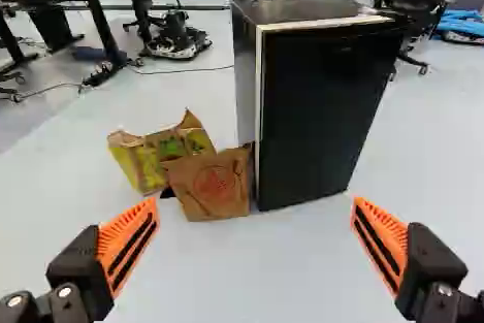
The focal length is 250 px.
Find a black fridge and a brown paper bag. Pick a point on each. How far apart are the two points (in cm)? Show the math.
Black fridge: pixel (315, 61), depth ≈ 70.8 cm
Brown paper bag: pixel (208, 185), depth ≈ 102.4 cm
Offset in the image plane ≈ 54.0 cm
Depth offset = 102.4 − 70.8 = 31.6 cm
Straight-line distance = √(offset in the image plane² + depth offset²) = √(54.0² + 31.6²) = 62.6 cm
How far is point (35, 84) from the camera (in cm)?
211.5
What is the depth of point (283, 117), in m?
0.802
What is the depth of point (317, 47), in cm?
68.3
